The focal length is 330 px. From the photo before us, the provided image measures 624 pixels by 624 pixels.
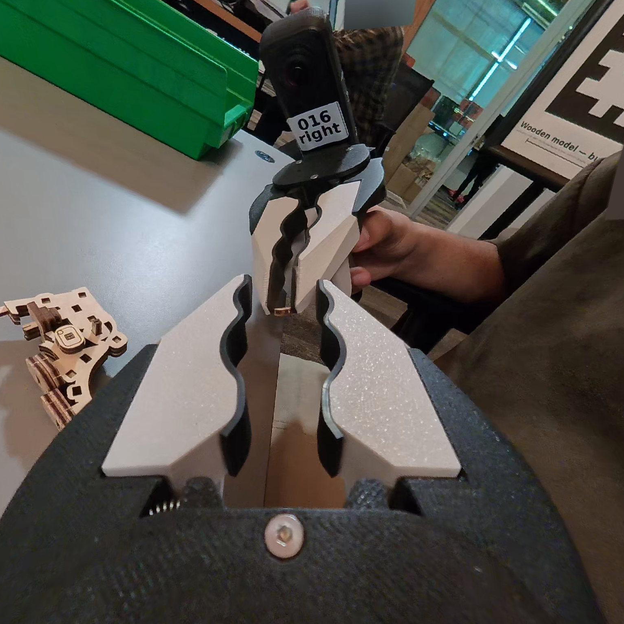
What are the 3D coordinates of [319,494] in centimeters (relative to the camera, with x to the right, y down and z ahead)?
(0.3, 9.8, 17.7)

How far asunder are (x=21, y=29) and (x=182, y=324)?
429 mm

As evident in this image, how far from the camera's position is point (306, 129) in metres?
0.244

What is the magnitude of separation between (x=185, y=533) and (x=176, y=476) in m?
0.014

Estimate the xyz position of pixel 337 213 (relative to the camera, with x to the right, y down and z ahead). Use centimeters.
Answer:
(1.3, -5.6, 18.7)

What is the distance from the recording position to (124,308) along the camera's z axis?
0.627 feet

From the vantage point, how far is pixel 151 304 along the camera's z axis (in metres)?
0.204

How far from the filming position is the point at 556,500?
0.588 ft

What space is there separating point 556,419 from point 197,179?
37.3 centimetres

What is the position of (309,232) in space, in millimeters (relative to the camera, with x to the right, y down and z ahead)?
(-3, -44, 182)

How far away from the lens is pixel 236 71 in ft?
1.599

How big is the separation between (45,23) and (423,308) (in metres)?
0.492

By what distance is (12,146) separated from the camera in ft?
0.779

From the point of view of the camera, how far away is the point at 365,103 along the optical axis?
6.084 feet

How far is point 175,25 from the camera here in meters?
0.451

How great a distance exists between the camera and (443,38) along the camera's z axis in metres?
4.696

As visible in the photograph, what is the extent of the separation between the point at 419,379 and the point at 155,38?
15.67 inches
